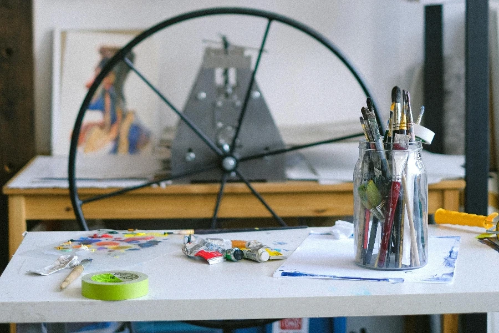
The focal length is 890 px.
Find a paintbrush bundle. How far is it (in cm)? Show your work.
Pixel: (390, 190)
Edge pixels: (390, 268), (392, 90)
Size in the image = sqrt((392 - 390)^2 + (268 - 90)^2) = 178 px
True size ≈ 26.8 cm
Distance from the camera = focal length * true size / size in the image = 890 * 26.8 / 178 = 134.0 cm
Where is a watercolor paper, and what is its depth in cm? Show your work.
Pixel: (345, 267)
Edge pixels: (285, 262), (454, 263)
Size in the image = sqrt((454 - 285)^2 + (263 - 262)^2) = 169 px
True size ≈ 26.4 cm
Distance from the camera = focal length * true size / size in the image = 890 * 26.4 / 169 = 139.0 cm
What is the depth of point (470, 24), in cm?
196.1
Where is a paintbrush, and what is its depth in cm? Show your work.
Pixel: (392, 201)
Edge pixels: (380, 266), (401, 151)
Size in the image = sqrt((401 - 380)^2 + (266 - 151)^2) = 117 px
True size ≈ 17.3 cm
Distance from the camera = focal length * true size / size in the image = 890 * 17.3 / 117 = 131.6 cm
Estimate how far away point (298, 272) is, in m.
1.337
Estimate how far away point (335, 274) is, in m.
1.326
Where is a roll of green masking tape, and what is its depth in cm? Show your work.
Pixel: (115, 285)
Edge pixels: (81, 286), (148, 284)
Size in the image = sqrt((148 - 81)^2 + (286 - 284)^2) = 67 px
True size ≈ 9.3 cm
Distance from the camera = focal length * true size / size in the image = 890 * 9.3 / 67 = 123.5 cm
